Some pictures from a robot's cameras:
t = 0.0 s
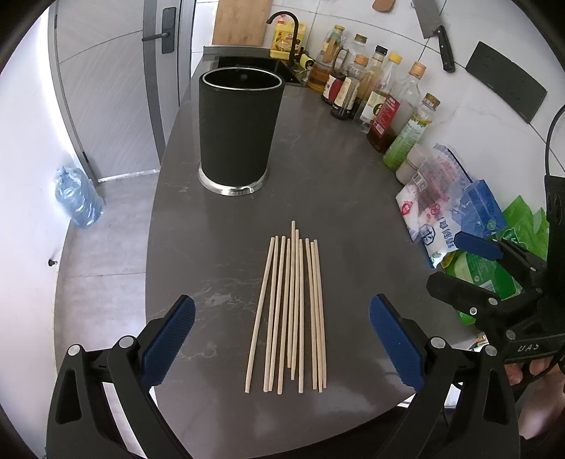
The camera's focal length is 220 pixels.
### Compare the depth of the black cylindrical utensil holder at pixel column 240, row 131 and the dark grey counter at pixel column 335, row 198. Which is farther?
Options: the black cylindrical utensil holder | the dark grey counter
the dark grey counter

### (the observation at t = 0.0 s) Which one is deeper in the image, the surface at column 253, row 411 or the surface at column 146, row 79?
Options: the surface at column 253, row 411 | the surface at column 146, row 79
the surface at column 146, row 79

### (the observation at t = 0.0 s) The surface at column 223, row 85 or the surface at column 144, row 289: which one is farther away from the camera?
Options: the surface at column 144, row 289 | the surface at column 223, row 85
the surface at column 144, row 289

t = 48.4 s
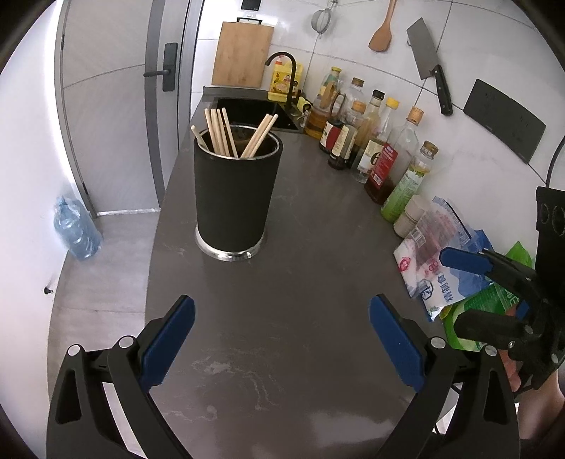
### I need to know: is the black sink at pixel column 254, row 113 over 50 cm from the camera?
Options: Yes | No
Yes

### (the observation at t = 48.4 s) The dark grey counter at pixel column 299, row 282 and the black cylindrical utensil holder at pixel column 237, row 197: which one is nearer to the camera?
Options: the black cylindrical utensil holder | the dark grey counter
the black cylindrical utensil holder

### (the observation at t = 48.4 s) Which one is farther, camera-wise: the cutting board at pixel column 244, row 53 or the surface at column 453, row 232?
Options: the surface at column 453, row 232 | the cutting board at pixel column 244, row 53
the cutting board at pixel column 244, row 53

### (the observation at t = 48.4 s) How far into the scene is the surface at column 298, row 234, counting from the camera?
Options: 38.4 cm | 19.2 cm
38.4 cm

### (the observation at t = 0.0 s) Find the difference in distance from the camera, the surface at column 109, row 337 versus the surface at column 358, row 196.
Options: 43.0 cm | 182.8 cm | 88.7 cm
43.0 cm

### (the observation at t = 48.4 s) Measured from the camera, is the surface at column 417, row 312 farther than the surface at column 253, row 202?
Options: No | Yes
Yes

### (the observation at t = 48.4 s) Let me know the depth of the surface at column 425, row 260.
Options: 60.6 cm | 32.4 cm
32.4 cm

